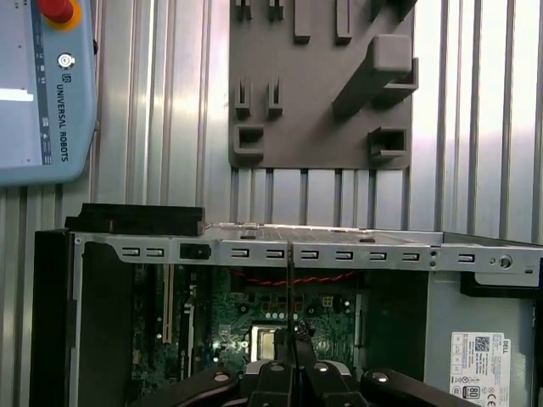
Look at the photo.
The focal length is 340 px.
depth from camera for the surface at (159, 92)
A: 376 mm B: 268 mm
A
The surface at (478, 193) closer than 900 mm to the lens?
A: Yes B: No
A
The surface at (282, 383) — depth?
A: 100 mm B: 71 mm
A
